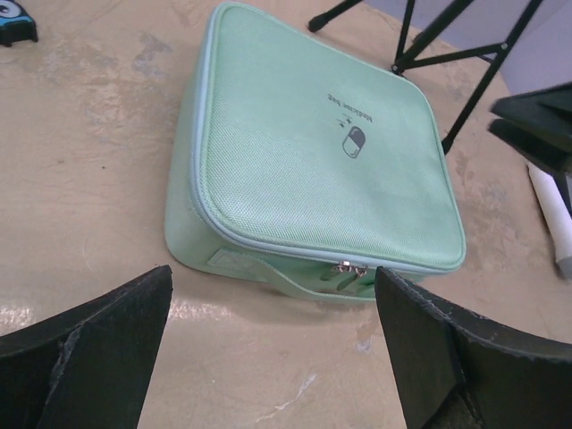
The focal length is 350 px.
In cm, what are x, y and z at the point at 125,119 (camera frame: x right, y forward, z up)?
(-14.7, 30.6, 8.7)

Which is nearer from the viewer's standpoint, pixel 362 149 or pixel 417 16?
pixel 362 149

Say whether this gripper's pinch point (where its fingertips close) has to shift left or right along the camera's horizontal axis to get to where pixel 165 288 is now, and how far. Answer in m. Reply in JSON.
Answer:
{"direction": "left", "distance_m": 0.043}

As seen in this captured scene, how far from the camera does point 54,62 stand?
29.5cm

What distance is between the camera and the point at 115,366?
99 millimetres

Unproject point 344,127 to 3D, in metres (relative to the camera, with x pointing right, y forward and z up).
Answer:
(0.044, 0.290, 0.075)

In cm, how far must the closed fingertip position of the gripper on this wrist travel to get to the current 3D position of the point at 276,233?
7.6

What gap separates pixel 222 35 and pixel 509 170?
0.57 meters

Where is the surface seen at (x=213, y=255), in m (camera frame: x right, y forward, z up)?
(-0.053, 0.237, -0.026)

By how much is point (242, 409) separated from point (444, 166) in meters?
0.29

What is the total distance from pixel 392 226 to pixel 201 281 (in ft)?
0.52

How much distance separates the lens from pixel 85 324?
0.09 meters

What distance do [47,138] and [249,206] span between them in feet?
0.59

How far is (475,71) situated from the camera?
728 millimetres

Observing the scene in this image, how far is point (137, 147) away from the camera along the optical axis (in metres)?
0.30

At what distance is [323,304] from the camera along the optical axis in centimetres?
32.8

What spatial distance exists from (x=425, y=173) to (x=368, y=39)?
0.34 m

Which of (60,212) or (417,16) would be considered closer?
(60,212)

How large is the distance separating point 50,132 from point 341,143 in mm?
231

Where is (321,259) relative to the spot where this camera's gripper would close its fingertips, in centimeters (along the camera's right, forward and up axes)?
(2.8, 8.6, -0.4)

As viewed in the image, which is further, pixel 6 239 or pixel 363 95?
pixel 363 95

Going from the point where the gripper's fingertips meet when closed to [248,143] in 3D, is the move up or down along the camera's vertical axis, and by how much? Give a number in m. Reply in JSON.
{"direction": "up", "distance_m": 0.075}

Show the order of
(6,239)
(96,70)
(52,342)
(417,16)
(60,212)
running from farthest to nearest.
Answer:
(417,16)
(96,70)
(60,212)
(6,239)
(52,342)

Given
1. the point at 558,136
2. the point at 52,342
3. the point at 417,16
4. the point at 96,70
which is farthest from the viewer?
the point at 417,16

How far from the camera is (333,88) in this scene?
30.3cm

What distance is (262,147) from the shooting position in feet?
0.79

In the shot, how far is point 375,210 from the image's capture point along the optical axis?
0.892ft
